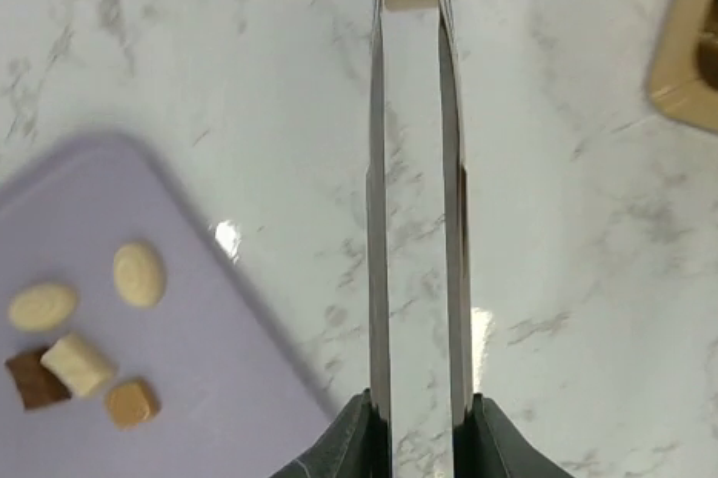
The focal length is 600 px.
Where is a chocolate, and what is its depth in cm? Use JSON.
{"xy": [39, 386], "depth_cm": 35.0}
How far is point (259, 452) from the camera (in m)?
0.375
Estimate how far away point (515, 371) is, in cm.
37.2
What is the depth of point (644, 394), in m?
0.376
